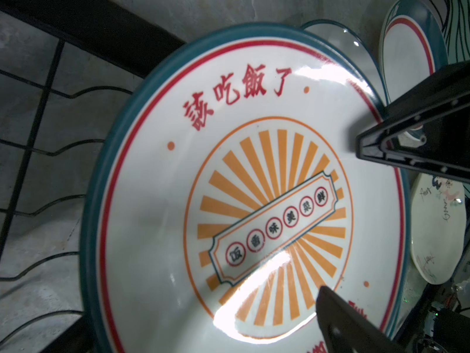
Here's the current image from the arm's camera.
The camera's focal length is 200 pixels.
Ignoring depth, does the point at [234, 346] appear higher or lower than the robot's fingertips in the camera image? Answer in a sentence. In the camera image, the point at [234, 346] appears lower than the robot's fingertips.
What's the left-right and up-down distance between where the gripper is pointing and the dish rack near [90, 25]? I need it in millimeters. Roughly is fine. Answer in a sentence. Along its own axes, the gripper should go toward the dish rack by 75 millimetres left and 111 millimetres up.
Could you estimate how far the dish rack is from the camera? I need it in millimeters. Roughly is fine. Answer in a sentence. In camera coordinates, the dish rack has a depth of 114 millimetres.
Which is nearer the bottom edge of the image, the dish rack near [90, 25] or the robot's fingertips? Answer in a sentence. The robot's fingertips are closer to the bottom edge than the dish rack near [90, 25].
